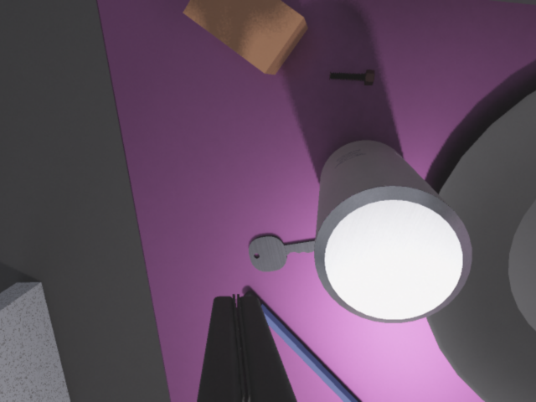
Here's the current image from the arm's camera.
| move to the block at column 251, row 28 in tool frame | right by 1.5 centimeters / up by 7.4 centimeters / forward by 13.4 centimeters |
| fingertip closer (the key at column 275, row 252 or the pencil at column 306, row 355) | the key |
| gripper tip distance to the can at column 386, row 237 | 5.9 centimeters |
| fingertip centering move for the bolt at column 354, row 76 | right by 8.0 centimeters / up by 4.6 centimeters |
| left or right from the gripper to the surface at column 488, row 88 | right |
| the bolt at column 354, row 76 depth (from camera) | 25.8 centimeters |
